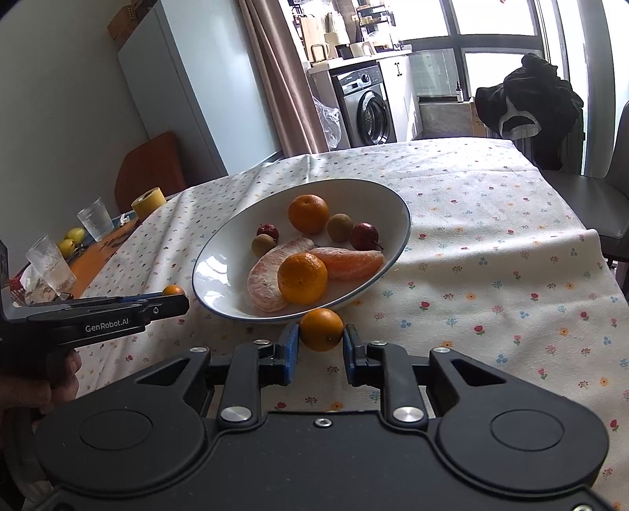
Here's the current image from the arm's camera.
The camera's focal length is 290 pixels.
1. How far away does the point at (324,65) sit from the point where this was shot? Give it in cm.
136.3 cm.
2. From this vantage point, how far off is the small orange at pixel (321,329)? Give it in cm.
12.8 cm.
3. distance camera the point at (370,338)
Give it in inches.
7.8 in.
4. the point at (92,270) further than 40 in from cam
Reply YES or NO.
NO.
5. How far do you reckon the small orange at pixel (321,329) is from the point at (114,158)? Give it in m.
1.501 m.
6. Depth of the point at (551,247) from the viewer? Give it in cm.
19.2 cm.
